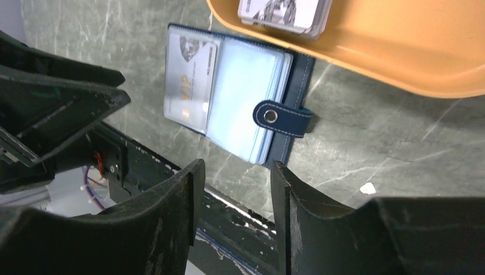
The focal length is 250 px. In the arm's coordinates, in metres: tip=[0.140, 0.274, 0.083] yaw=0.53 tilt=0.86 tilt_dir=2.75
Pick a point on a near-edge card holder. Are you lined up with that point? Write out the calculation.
Near-edge card holder: pixel (277, 124)
Going straight down, the gripper lands at: (288, 144)
Offset right in the picture ≈ 0.001 m
Offset up in the picture ≈ 0.019 m
Picture right, in the arm's axes = (cos(yaw), sin(yaw)) = (cos(0.53), sin(0.53)) = (0.863, 0.506)
Picture up, in the arm's axes = (-sin(yaw), cos(yaw)) = (-0.506, 0.863)
Move = offset right × picture right + offset up × picture up = 0.001 × (0.863, 0.506) + 0.019 × (-0.506, 0.863) = (-0.009, 0.017) m
New position = tip + move = (0.140, 0.274) + (-0.009, 0.017) = (0.131, 0.291) m
Length of the move = √((-0.009)² + 0.017²) = 0.019 m
Lined up (within 0.02 m)? 0.019 < 0.02, so yes
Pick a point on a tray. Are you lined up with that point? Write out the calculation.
Tray: pixel (409, 42)
Going straight down, the gripper lands at: (288, 144)
Offset right in the picture ≈ 0.075 m
Offset up in the picture ≈ 0.073 m
Picture right, in the arm's axes = (cos(yaw), sin(yaw)) = (cos(0.53), sin(0.53)) = (0.863, 0.506)
Picture up, in the arm's axes = (-sin(yaw), cos(yaw)) = (-0.506, 0.863)
Move = offset right × picture right + offset up × picture up = 0.075 × (0.863, 0.506) + 0.073 × (-0.506, 0.863) = (0.028, 0.101) m
New position = tip + move = (0.140, 0.274) + (0.028, 0.101) = (0.168, 0.375) m
Length of the move = √(0.028² + 0.101²) = 0.105 m
Lined up (within 0.02 m)? 0.105 ≥ 0.02, so no
